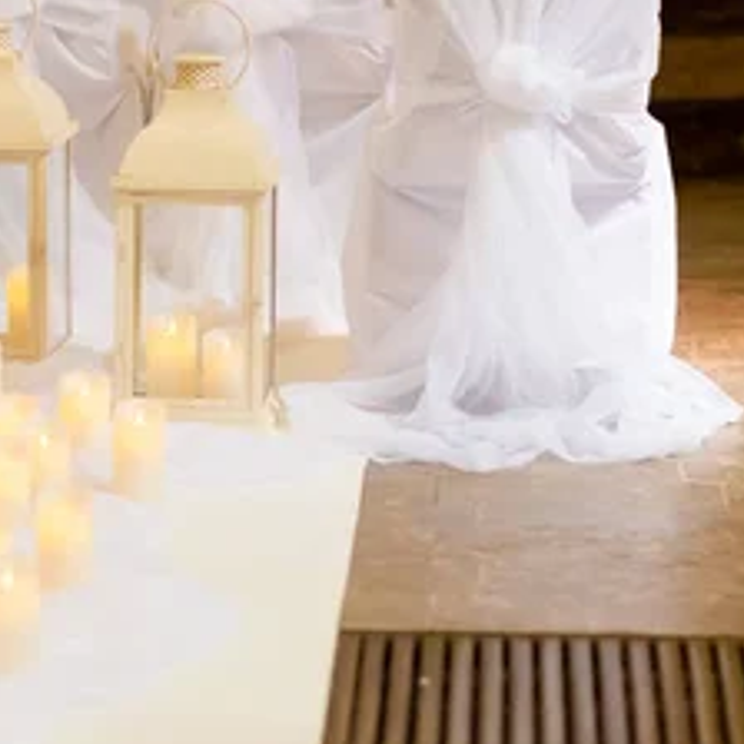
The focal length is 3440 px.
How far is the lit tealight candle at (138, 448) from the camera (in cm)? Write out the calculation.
Edges: (140, 399), (136, 498)
True size ≈ 15.5 cm
Apparent size = sqrt((140 - 136)^2 + (498 - 399)^2) = 99 px
Depth = focal length * true size / apparent size = 3440 * 15.5 / 99 = 538.6 cm
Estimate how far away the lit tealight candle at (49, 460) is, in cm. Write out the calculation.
Edges: (46, 428), (46, 490)
True size ≈ 9.4 cm
Apparent size = 490 - 428 = 62 px
Depth = focal length * true size / apparent size = 3440 * 9.4 / 62 = 521.5 cm
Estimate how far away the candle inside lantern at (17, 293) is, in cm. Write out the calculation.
Edges: (17, 265), (16, 332)
True size ≈ 12.0 cm
Apparent size = sqrt((17 - 16)^2 + (332 - 265)^2) = 67 px
Depth = focal length * true size / apparent size = 3440 * 12.0 / 67 = 616.1 cm
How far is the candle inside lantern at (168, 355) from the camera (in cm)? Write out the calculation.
Edges: (172, 312), (172, 398)
True size ≈ 14.8 cm
Apparent size = 398 - 312 = 86 px
Depth = focal length * true size / apparent size = 3440 * 14.8 / 86 = 592.0 cm
